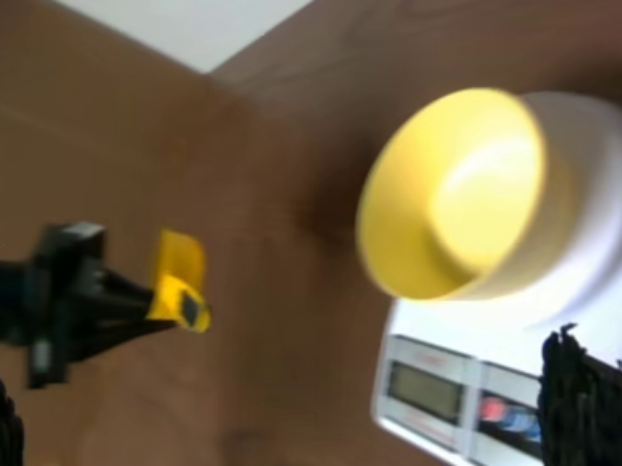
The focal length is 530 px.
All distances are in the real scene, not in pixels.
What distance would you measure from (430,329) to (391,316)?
6.5 centimetres

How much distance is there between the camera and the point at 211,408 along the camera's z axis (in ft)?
1.921

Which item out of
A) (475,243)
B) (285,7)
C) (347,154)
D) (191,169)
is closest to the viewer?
(475,243)

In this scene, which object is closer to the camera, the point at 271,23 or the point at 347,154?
the point at 347,154

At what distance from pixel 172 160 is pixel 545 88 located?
0.784 metres

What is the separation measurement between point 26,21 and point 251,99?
45.7 cm

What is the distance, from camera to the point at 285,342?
50.8 centimetres

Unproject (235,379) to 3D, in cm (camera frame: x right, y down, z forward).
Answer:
(-8.2, 15.7, 56.3)

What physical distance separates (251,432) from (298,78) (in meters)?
0.427

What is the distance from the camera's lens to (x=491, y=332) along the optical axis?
30.4 centimetres

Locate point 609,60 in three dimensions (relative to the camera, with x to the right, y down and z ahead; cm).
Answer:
(17.7, -10.3, 32.7)

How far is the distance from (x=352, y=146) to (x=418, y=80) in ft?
0.297

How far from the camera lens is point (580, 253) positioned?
0.262m

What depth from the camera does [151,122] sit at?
0.992m

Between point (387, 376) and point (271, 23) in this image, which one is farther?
point (271, 23)

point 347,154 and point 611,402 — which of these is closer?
point 611,402

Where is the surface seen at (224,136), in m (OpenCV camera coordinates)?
(-0.141, -0.156, 0.837)

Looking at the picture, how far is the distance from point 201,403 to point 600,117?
0.501 metres

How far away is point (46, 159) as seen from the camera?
0.894m

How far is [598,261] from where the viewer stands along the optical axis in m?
0.257

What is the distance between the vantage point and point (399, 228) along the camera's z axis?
13.08 inches

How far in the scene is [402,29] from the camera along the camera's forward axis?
51.7 cm

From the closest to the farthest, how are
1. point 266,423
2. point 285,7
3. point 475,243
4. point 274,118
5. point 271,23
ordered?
point 475,243 → point 266,423 → point 274,118 → point 285,7 → point 271,23
